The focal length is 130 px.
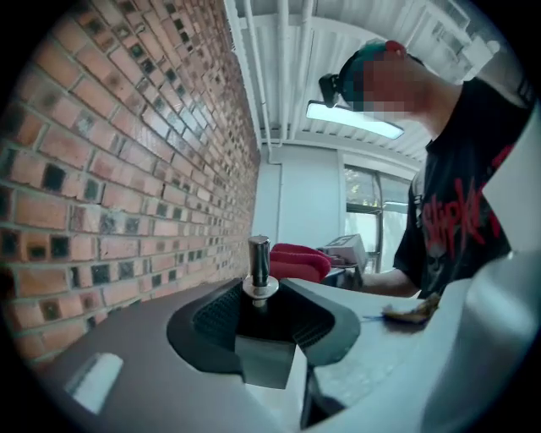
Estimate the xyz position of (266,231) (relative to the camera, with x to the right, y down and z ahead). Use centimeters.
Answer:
(-8.0, 25.2, 186.5)

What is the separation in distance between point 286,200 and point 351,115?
135.5 centimetres

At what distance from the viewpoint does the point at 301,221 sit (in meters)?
1.84

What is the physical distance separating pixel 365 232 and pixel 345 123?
1859 millimetres

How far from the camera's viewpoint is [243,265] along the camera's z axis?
60.34 inches

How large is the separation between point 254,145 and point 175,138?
1.31 m

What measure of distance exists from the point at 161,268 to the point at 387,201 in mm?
3224

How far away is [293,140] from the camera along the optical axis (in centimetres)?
189.9

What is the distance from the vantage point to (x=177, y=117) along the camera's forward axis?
33.4 cm

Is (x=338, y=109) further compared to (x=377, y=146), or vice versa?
(x=377, y=146)

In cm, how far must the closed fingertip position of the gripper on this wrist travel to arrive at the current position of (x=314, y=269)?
3.6

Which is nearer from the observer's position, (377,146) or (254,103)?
(254,103)

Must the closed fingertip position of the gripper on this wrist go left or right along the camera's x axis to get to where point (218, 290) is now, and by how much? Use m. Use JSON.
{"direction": "left", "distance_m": 0.045}

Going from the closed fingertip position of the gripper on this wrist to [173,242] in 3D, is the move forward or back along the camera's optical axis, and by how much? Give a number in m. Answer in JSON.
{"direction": "forward", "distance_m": 0.307}

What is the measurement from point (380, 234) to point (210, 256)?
9.016ft

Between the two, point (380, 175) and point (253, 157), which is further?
point (380, 175)

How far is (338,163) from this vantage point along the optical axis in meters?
1.93

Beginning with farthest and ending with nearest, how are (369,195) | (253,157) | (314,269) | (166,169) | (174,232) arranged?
(369,195) → (253,157) → (174,232) → (166,169) → (314,269)

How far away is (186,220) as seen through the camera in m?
0.49

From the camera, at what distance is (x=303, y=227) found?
5.992 ft

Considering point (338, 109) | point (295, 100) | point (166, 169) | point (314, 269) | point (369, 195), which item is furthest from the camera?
point (369, 195)

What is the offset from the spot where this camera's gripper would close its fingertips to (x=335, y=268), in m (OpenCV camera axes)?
(0.094, 0.035, 0.076)

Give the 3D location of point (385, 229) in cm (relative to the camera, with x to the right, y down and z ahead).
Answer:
(217.5, 29.8, 198.1)

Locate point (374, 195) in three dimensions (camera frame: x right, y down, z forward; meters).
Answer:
(1.987, -0.357, 2.069)

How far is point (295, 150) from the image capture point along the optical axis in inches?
78.98

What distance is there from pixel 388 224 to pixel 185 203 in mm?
3054

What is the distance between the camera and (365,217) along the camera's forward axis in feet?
6.77
